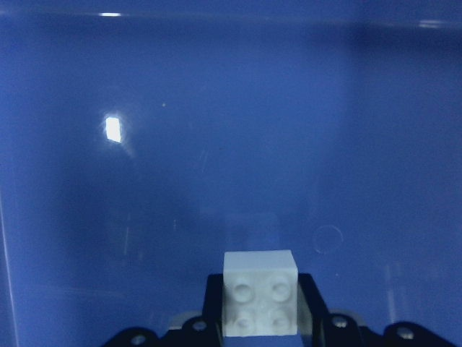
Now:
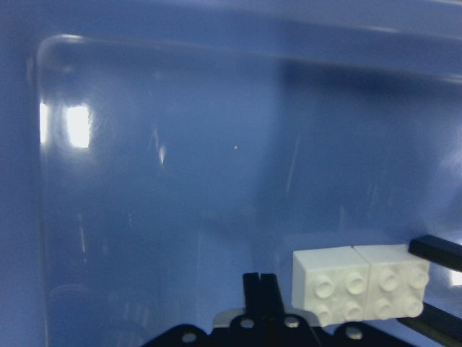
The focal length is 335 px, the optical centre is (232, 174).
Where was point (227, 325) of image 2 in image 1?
on the gripper
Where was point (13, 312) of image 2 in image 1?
out of view
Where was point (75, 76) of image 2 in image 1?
[16, 45]
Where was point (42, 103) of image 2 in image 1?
out of view
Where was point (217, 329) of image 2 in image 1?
on the gripper
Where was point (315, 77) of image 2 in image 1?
[236, 33]
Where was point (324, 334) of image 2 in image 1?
on the gripper
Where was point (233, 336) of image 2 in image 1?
on the gripper
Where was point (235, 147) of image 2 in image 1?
[165, 105]
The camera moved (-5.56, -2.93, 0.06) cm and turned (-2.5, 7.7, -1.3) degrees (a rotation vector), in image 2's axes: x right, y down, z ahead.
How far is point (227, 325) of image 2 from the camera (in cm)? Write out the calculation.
In image 1: it moves with the camera, so can't triangulate
Depth ≈ 12.0 cm
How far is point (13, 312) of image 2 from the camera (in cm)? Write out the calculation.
In image 1: out of view, so can't triangulate
Depth ≈ 14.4 cm
